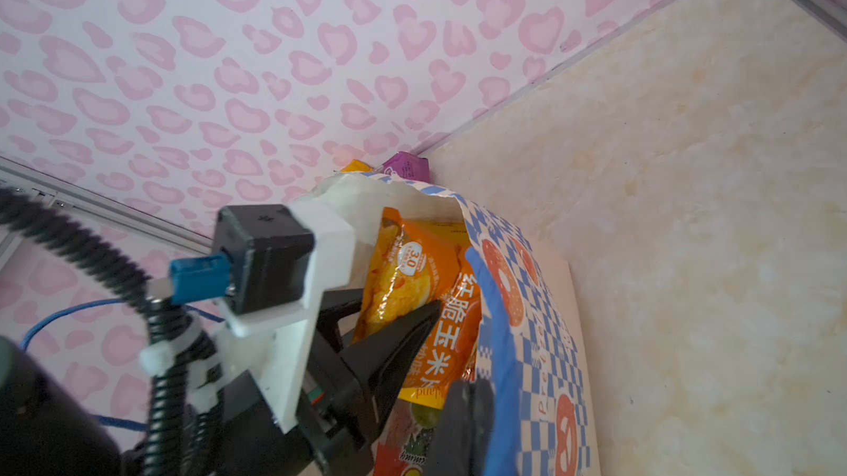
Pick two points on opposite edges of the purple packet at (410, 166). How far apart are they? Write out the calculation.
True span ≈ 7.4 cm
Opposite edges: (387, 160), (429, 171)
Apparent span = √((429 − 387)² + (171 − 160)²) = 43 px
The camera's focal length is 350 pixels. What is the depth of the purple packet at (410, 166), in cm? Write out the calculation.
Depth = focal length × true span / apparent span = 350 × 7.4 / 43 = 60.2 cm
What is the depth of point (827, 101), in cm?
35.0
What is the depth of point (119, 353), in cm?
69.3
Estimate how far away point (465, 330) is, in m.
0.24
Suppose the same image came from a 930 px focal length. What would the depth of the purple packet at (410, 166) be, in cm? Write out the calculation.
Depth = focal length × true span / apparent span = 930 × 7.4 / 43 = 160.0 cm
